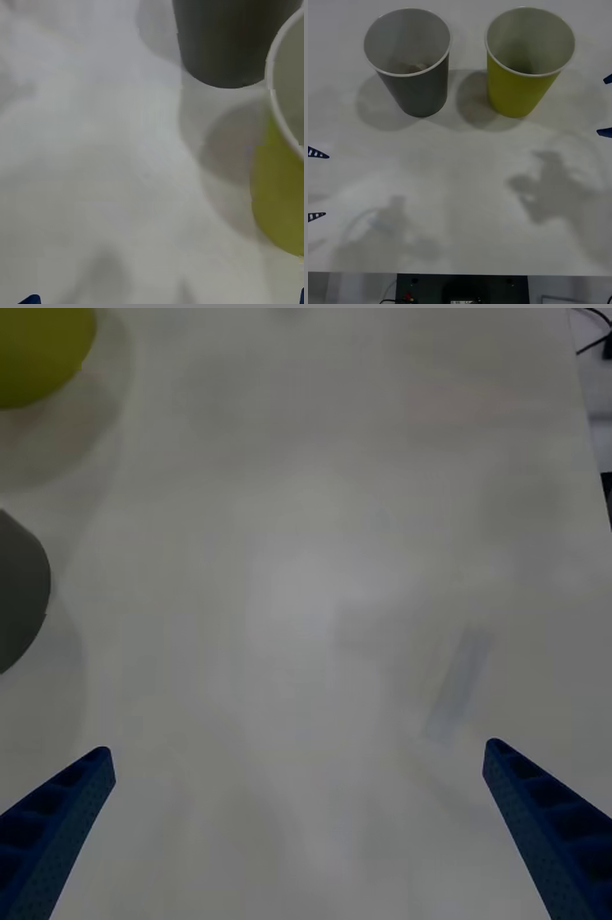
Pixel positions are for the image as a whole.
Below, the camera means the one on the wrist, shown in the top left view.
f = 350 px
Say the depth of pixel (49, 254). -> 42.5 cm
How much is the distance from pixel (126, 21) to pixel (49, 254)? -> 40.9 cm
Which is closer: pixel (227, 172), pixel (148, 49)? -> pixel (227, 172)
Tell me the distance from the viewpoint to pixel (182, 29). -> 50.2 cm
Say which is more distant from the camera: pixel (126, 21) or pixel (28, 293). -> pixel (126, 21)
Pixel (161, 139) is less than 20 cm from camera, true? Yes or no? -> no
